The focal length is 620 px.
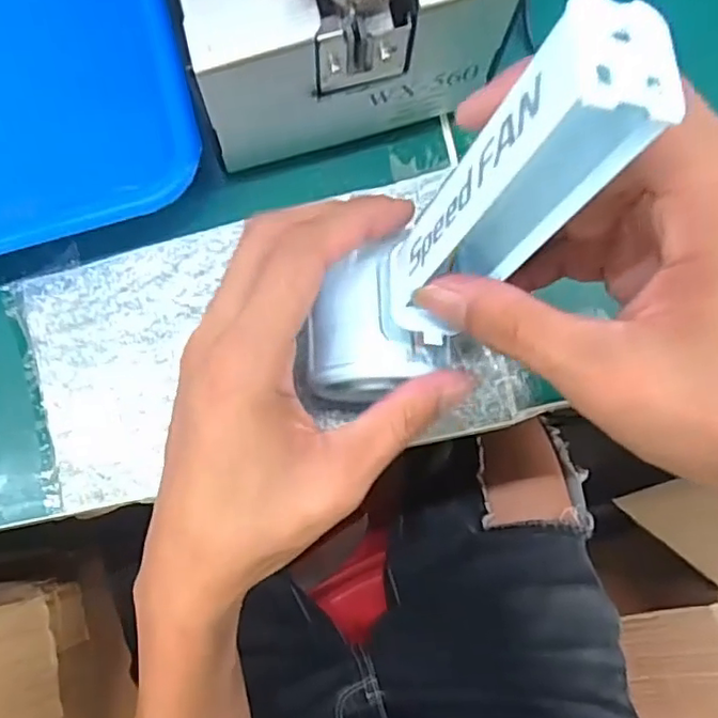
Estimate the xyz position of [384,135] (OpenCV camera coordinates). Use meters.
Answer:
(0.009, -0.102, 0.316)

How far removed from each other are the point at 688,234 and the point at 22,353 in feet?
0.896

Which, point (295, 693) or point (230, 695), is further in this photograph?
point (295, 693)

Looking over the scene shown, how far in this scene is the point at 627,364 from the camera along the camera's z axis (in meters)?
0.194

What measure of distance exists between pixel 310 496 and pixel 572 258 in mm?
130

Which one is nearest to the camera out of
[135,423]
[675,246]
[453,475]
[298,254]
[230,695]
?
[675,246]

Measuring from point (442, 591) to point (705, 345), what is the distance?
1.135ft

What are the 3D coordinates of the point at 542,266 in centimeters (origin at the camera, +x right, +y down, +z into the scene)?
(6.7, -3.2, 25.4)

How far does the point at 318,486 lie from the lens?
0.707 feet

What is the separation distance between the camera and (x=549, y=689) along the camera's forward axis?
1.407 feet

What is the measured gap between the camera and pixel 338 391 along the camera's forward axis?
25.8 cm

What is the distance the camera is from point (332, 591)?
1.800 ft

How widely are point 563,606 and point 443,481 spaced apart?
0.433 ft

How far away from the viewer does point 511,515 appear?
48.7 cm

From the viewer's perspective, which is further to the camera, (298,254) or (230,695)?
(230,695)

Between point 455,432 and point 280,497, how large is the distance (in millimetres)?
106

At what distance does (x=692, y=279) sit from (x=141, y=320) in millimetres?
219

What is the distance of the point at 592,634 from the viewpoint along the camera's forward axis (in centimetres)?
45.4

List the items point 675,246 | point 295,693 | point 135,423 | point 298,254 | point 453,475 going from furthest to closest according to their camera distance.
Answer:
point 453,475 > point 295,693 > point 135,423 > point 298,254 > point 675,246

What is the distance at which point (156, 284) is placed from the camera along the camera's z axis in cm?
29.7

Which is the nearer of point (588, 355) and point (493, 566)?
point (588, 355)

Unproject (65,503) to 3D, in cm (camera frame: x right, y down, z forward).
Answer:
(-14.1, 7.0, 27.3)

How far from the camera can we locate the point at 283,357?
0.208 metres
